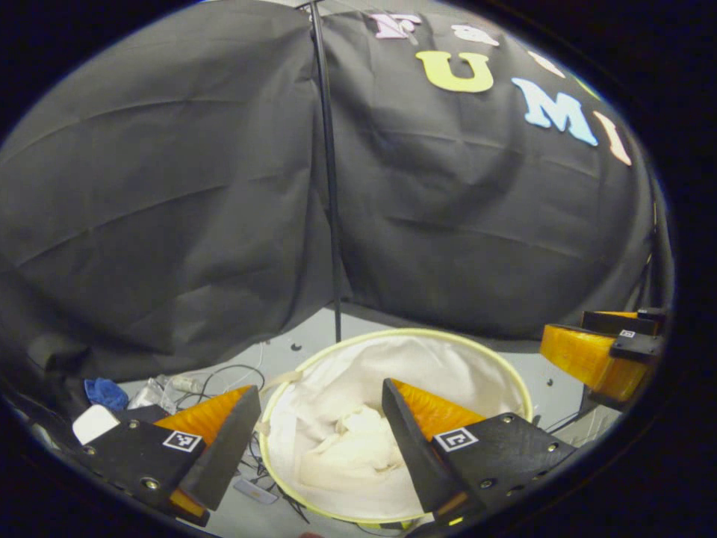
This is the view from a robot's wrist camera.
Q: Report the point-to-point distance between the spot at pixel x=301, y=237 and the spot at pixel x=437, y=308. [centimetres] Tell me briefly.
A: Looks like 71.5 centimetres.
Q: Where along the depth axis is the spot at pixel x=301, y=237, counting from the camera (centimetres)? Tell me briefly.
A: Close to 100.9 centimetres.
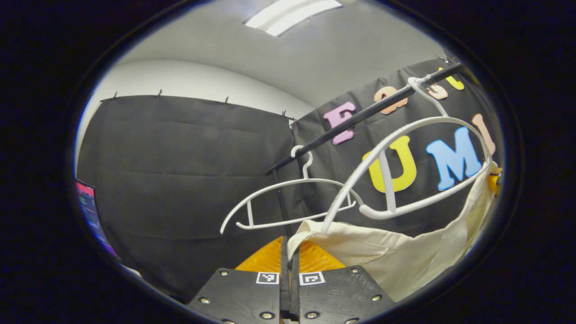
Q: Report the point-to-point distance between the spot at pixel x=283, y=76 and the spot at pixel x=329, y=59. [centimetres] Tell me briefly.
A: Looks like 83.3 centimetres.
Q: Where along the depth axis is the spot at pixel x=283, y=76, counting from the camera (centimetres)? Tell me briefly.
A: Close to 194.5 centimetres.
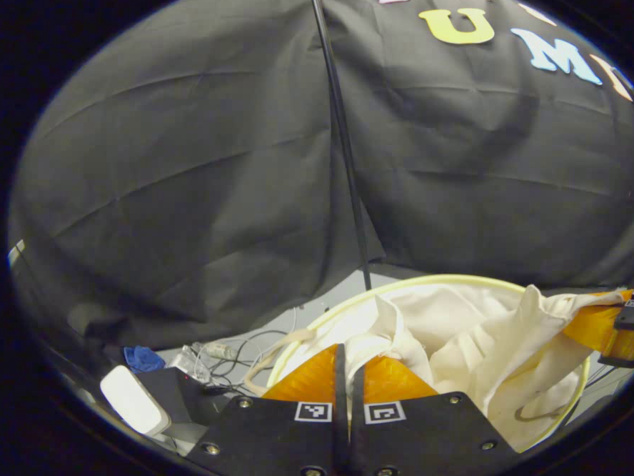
Q: Report the point-to-point distance between the spot at pixel x=255, y=237 and the spot at pixel x=440, y=120. [centimetres] Tell me briefly.
A: Looks like 85.0 centimetres.
Q: Where along the depth axis is the spot at pixel x=166, y=249, counting from the camera (centimetres)? Tell me briefly.
A: Close to 71.0 centimetres.
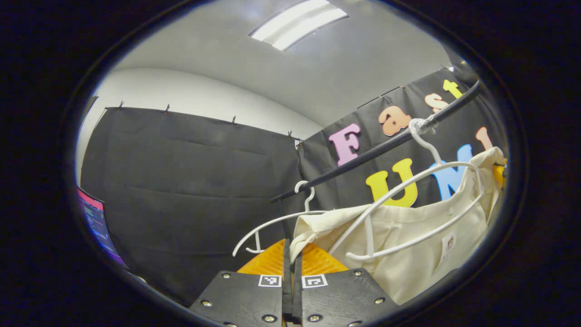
Q: Report the point-to-point distance between the spot at pixel x=255, y=249 and the spot at pixel x=358, y=70. [centimetres] Tell me briefly.
A: Looks like 282.3 centimetres.
Q: Where along the depth axis is the spot at pixel x=363, y=240, counting from the camera (centimetres)? Tell me briefly.
A: Close to 13.8 centimetres.
